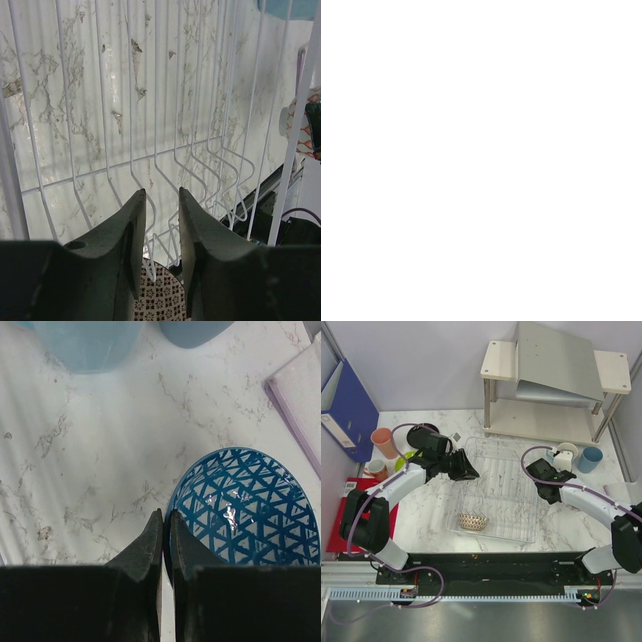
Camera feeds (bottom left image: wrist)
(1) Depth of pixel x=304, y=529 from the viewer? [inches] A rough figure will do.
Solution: 8 in or so.
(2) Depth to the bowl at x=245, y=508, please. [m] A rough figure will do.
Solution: It's about 0.20 m away.
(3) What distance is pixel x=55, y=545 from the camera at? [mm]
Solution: Close to 217 mm.
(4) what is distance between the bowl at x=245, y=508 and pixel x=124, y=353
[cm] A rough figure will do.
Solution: That's roughly 15 cm.
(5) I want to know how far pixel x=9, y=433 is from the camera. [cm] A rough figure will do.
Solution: 21 cm.
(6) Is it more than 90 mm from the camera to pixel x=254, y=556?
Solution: Yes
